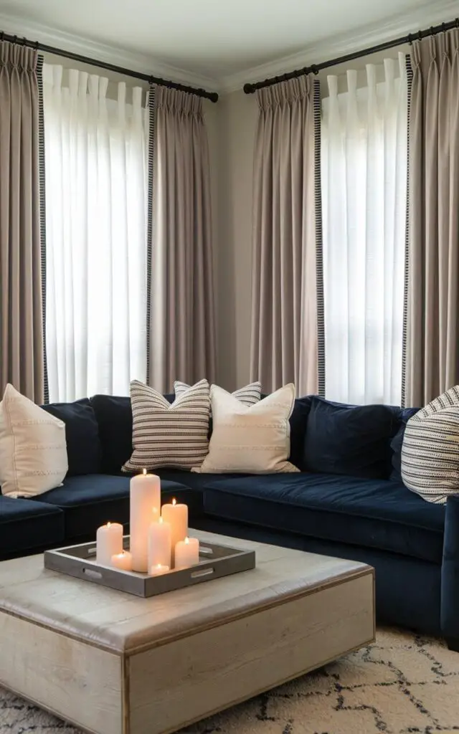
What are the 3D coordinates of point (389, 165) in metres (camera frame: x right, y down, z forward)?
(0.93, -1.17, 4.66)

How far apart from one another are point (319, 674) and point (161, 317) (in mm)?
3097

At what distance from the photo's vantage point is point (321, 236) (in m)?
4.99

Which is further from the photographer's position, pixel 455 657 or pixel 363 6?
pixel 363 6

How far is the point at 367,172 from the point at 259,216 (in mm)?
847

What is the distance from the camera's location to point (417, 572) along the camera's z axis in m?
2.91

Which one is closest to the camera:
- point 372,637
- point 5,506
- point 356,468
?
point 372,637

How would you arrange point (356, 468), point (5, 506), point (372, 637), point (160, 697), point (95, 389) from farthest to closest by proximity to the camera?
point (95, 389)
point (356, 468)
point (5, 506)
point (372, 637)
point (160, 697)

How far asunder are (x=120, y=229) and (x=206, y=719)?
3443 mm

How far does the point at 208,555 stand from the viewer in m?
2.59

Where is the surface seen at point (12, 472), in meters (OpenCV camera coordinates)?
(-0.95, 0.46, 3.53)

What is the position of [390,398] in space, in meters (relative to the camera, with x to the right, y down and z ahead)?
(0.94, 0.18, 4.68)

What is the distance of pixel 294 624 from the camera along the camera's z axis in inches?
92.7

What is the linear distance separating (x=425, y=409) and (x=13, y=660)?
2030mm

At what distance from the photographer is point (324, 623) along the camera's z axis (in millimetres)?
2455

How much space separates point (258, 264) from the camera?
5.32 m

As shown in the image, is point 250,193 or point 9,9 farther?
point 250,193

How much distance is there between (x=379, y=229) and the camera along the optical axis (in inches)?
186

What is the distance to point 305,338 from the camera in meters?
5.07

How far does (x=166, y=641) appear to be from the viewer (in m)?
2.00

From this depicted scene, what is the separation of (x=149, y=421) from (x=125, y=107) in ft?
7.22

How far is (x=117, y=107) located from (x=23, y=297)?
1448 mm
